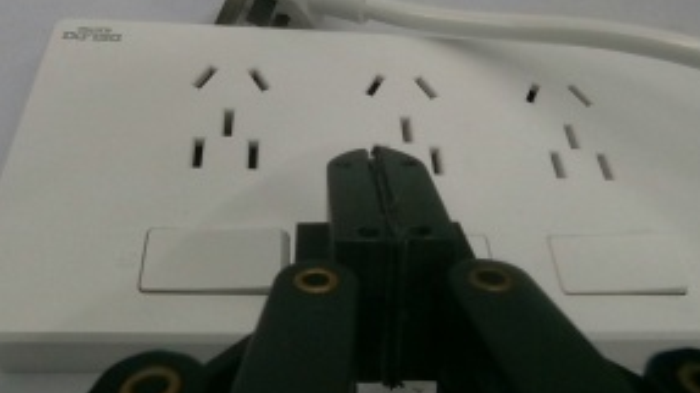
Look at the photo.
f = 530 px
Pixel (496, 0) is 0.0 cm above the table.
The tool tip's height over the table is 3.0 cm.
